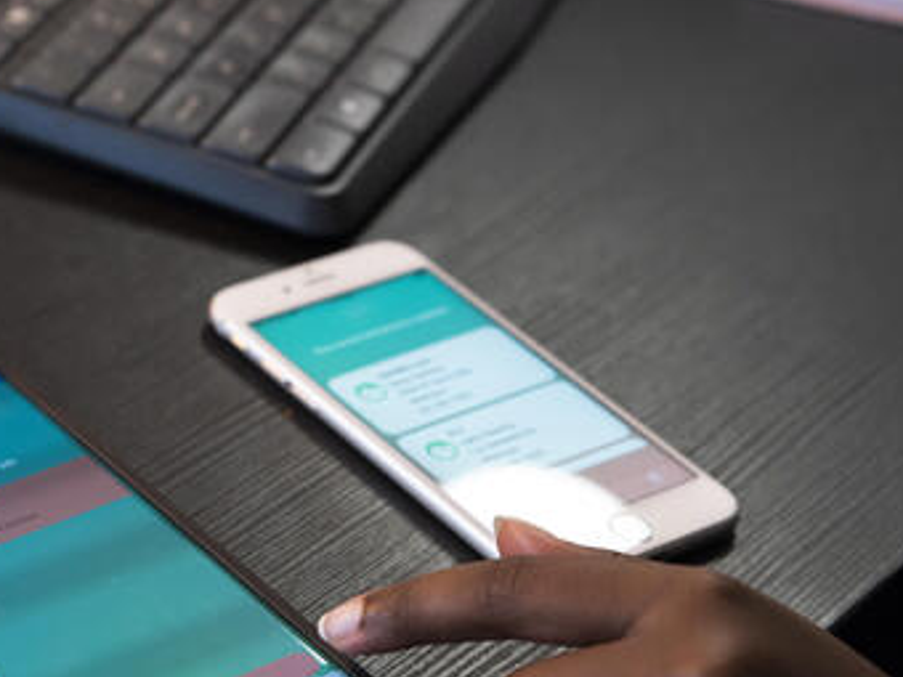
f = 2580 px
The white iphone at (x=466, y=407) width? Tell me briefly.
It measures about 0.054 meters.
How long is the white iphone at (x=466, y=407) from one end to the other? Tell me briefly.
Around 0.145 meters long.
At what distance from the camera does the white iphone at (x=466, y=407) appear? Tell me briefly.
It's roughly 0.699 meters from the lens.
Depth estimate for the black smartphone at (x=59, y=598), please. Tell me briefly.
Looks like 0.632 meters.
